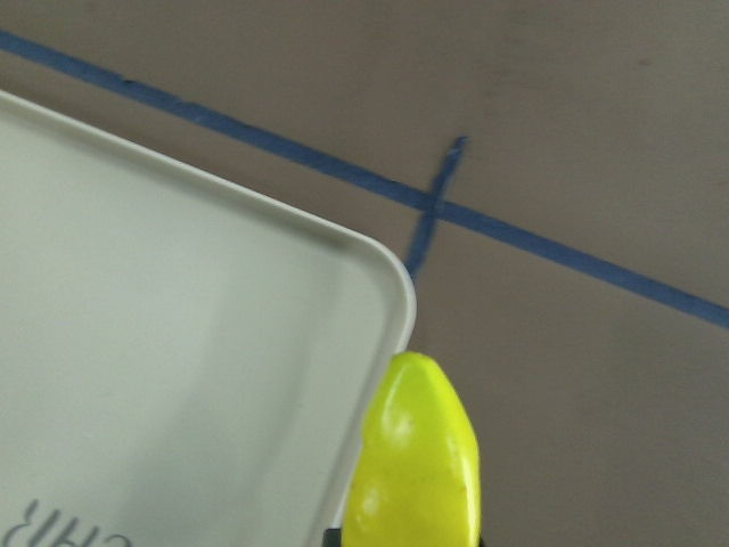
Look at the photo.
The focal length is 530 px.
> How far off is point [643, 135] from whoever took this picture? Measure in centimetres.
Maybe 24.6 cm.
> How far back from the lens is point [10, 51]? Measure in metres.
Approximately 0.253 m.
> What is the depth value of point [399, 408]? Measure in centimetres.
I'd estimate 13.2 cm.
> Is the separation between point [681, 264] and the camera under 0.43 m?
yes
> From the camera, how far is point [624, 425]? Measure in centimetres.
That's 24.2 cm.
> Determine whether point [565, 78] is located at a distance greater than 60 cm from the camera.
no
